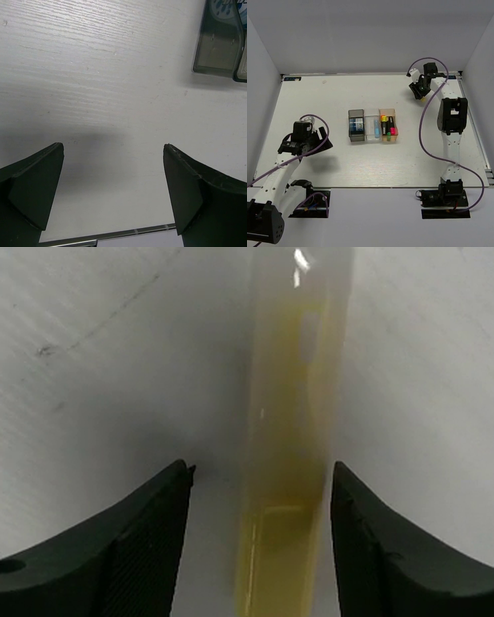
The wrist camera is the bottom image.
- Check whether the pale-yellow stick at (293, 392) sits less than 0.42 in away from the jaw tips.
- nope
